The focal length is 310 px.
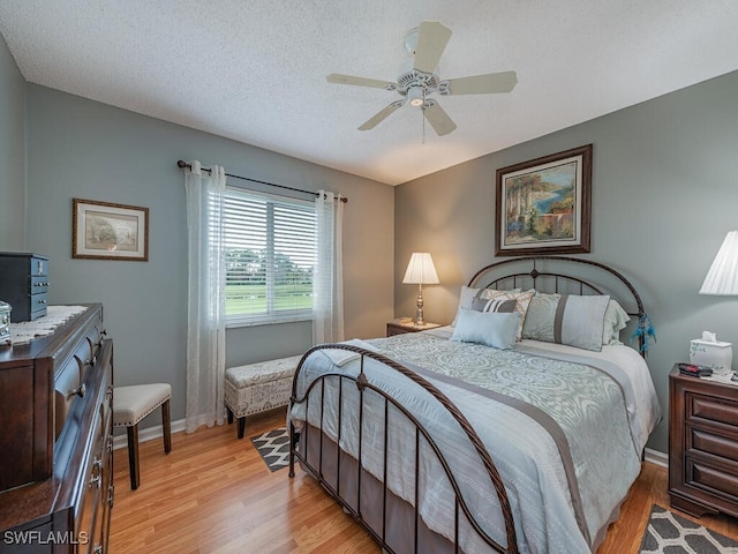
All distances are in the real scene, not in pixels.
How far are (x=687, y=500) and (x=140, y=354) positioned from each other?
3799 millimetres

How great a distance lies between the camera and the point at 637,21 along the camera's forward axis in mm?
1598

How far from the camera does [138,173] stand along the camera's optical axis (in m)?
2.54

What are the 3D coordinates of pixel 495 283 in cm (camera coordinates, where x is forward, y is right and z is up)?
(326, 131, -7)

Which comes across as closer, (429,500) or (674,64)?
(429,500)

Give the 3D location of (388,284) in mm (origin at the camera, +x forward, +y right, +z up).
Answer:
(4375, 266, -105)

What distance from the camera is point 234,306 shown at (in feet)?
9.96

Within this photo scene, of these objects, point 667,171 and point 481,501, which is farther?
point 667,171

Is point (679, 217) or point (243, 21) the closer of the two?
point (243, 21)

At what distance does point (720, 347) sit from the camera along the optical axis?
6.00 feet

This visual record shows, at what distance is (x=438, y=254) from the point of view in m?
3.87

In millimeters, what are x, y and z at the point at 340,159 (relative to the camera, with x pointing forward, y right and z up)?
(3484, -315, 1303)

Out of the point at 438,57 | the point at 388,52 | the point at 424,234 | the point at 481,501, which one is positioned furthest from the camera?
the point at 424,234

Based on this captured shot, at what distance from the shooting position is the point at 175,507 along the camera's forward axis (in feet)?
6.00

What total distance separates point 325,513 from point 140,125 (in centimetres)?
314

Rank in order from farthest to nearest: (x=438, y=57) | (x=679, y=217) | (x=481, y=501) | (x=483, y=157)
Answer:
(x=483, y=157) > (x=679, y=217) > (x=438, y=57) > (x=481, y=501)

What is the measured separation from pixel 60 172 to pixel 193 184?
0.84 metres

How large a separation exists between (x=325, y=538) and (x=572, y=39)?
297 cm

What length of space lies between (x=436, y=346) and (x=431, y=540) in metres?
1.18

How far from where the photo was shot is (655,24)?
162 centimetres

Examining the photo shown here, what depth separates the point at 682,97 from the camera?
219cm

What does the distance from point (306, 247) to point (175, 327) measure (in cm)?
148

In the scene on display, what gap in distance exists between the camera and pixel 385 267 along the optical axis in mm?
4344
